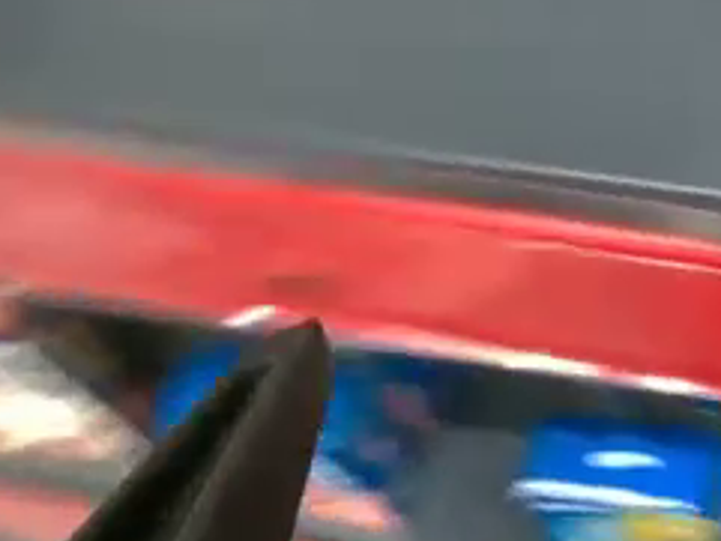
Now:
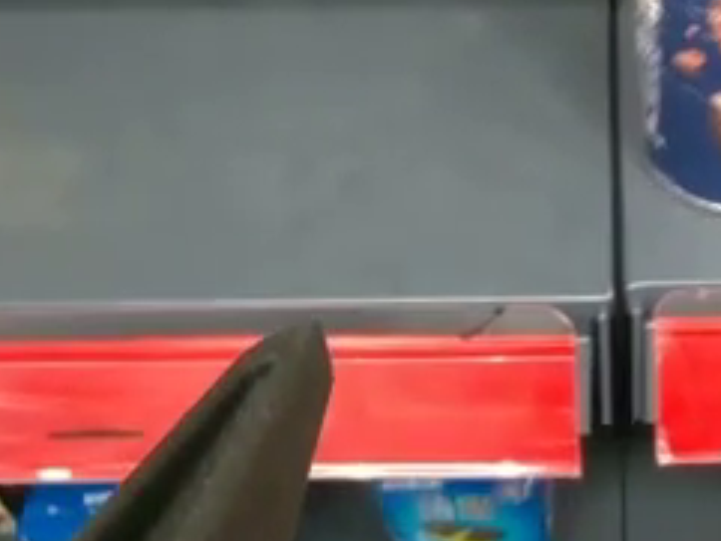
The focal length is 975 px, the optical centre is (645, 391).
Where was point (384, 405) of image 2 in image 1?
[594, 301]
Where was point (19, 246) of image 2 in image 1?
[212, 53]
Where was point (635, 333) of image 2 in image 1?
out of view
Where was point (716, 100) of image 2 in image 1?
out of view
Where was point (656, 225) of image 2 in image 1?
out of view
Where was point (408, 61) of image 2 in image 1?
out of view
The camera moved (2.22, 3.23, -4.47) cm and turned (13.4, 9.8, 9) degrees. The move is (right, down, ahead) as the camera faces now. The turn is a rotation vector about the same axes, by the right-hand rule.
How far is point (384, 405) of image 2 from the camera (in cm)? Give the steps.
Same point in image 1: (594, 301)
Lens distortion: small
Corrected for the turn = (594, 301) rotated by (-13.4, -9.8, -9) degrees = (427, 553)
Shift in y = 553 - 405 = 148 px
Pixels from centre = 553 - 391 = 162 px
Depth = (focal length * move down - pixels from centre * move ahead) / shift = (975 * 3.23 - 162 * (-4.47)) / 148 = (3149.25 - (-724.14)) / 148 = 3873.39 / 148 = 26.2 cm
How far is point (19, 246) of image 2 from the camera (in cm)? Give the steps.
Same point in image 1: (212, 53)
Lens distortion: too large to triangulate
Depth by eye ~ 26.7 cm
